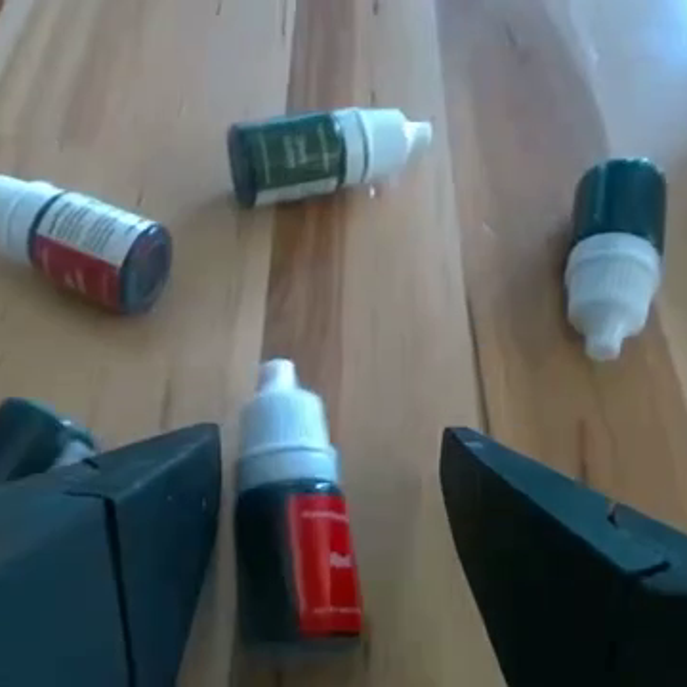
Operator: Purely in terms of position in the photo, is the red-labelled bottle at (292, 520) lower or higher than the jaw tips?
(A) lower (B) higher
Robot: A
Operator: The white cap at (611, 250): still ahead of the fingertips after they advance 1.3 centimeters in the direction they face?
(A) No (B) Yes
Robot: B
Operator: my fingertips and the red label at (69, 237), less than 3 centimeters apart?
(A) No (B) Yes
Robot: A
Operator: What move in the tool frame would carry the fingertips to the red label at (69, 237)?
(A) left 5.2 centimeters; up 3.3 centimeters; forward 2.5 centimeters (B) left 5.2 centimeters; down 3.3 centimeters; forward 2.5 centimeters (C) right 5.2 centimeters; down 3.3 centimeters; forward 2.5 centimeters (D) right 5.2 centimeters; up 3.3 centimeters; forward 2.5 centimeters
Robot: A
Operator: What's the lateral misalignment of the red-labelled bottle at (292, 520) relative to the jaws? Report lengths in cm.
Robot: Left 0.8 centimeters
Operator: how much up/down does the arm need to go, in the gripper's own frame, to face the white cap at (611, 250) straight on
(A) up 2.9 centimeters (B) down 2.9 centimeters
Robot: A
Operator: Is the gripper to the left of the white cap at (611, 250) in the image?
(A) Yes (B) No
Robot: A
